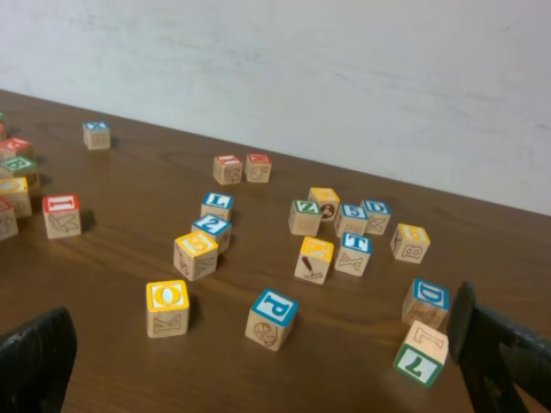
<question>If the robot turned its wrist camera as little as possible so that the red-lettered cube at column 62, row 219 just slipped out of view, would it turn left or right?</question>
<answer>right</answer>
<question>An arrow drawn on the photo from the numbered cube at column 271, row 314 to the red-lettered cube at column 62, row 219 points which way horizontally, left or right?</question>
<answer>left</answer>
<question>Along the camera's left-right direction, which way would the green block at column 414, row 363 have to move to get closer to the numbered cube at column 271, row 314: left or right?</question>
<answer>left</answer>
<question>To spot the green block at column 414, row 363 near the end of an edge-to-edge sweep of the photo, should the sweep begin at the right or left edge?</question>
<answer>left</answer>
